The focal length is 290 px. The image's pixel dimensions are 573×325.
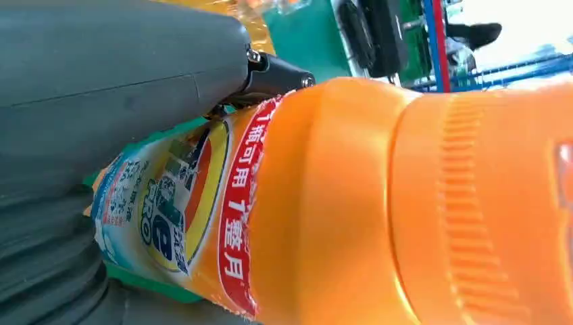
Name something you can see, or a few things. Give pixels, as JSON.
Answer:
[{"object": "held bottle", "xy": [379, 202]}]

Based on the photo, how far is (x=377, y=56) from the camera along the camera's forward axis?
2.688 feet
